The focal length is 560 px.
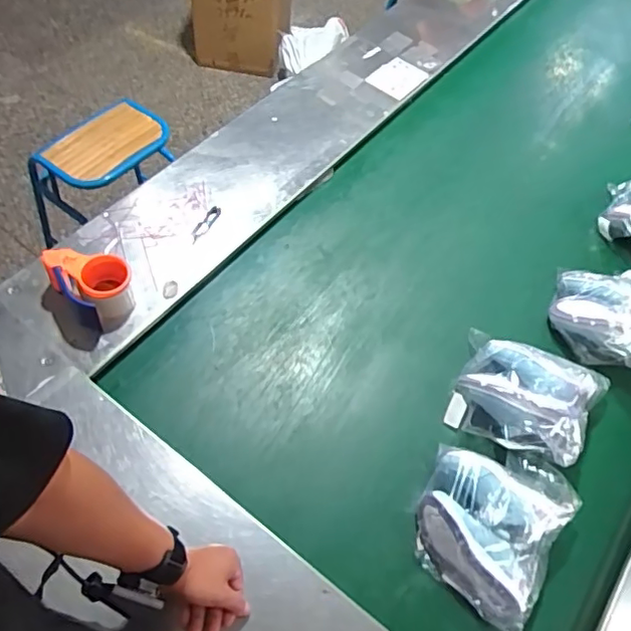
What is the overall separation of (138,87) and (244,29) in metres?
0.502

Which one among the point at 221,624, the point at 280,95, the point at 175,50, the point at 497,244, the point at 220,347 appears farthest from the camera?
the point at 175,50

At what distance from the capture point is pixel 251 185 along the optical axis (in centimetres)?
112.9

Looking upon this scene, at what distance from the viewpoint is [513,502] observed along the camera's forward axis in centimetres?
78.1

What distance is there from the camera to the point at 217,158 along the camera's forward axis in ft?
3.803

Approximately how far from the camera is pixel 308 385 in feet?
3.076

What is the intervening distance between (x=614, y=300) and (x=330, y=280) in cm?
49.5

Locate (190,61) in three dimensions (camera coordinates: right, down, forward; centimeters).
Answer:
(-53.9, -109.2, 243.2)

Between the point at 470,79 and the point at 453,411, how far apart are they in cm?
92.4

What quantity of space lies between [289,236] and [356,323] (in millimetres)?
224

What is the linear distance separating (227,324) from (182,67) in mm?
1837

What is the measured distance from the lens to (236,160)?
116.0cm

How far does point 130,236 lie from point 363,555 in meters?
0.680

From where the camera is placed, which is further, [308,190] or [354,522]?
[308,190]

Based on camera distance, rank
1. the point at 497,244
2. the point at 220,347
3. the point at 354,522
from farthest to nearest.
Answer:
the point at 497,244 → the point at 220,347 → the point at 354,522

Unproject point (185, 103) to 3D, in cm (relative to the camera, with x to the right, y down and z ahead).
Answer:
(-53.1, -86.2, 230.3)

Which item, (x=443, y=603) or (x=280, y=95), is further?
(x=280, y=95)

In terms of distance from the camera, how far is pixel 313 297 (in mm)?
1023

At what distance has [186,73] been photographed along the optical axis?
2.402 metres

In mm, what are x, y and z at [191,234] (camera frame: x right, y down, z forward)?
(-231, -150, 1051)

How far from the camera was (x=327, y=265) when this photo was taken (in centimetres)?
107.1

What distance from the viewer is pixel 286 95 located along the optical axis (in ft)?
4.243

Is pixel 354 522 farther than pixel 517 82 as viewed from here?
No
